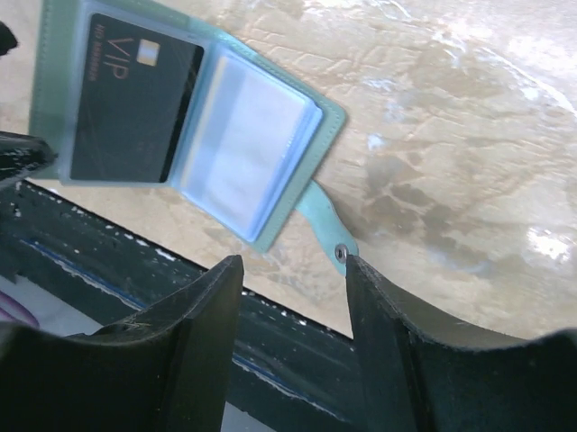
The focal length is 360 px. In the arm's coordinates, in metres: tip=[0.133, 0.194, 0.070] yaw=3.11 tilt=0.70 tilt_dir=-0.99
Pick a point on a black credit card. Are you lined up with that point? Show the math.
Black credit card: at (141, 71)
Going straight down, the gripper lands at: (338, 224)
Offset right in the picture ≈ -0.094 m
Offset up in the picture ≈ 0.080 m
Picture right, in the arm's axes = (cos(yaw), sin(yaw)) = (cos(3.11), sin(3.11)) = (-1.000, 0.032)
Picture up, in the arm's axes = (-sin(yaw), cos(yaw)) = (-0.032, -1.000)
Move = offset right × picture right + offset up × picture up = -0.094 × (-1.000, 0.032) + 0.080 × (-0.032, -1.000) = (0.091, -0.083) m
Goal = tip + move = (0.133, 0.194) + (0.091, -0.083) = (0.224, 0.111) m
Length of the move = √(0.091² + (-0.083)²) = 0.123 m
Lined up (within 0.02 m)? 0.123 ≥ 0.02, so no
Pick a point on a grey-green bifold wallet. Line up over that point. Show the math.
Grey-green bifold wallet: at (149, 98)
Going straight down, the gripper lands at: (338, 224)
Offset right in the picture ≈ -0.096 m
Offset up in the picture ≈ 0.067 m
Picture right, in the arm's axes = (cos(yaw), sin(yaw)) = (cos(3.11), sin(3.11)) = (-1.000, 0.032)
Picture up, in the arm's axes = (-sin(yaw), cos(yaw)) = (-0.032, -1.000)
Move = offset right × picture right + offset up × picture up = -0.096 × (-1.000, 0.032) + 0.067 × (-0.032, -1.000) = (0.094, -0.070) m
Goal = tip + move = (0.133, 0.194) + (0.094, -0.070) = (0.227, 0.124) m
Length of the move = √(0.094² + (-0.070)²) = 0.117 m
Lined up to begin with (within 0.02 m)? 0.117 ≥ 0.02, so no
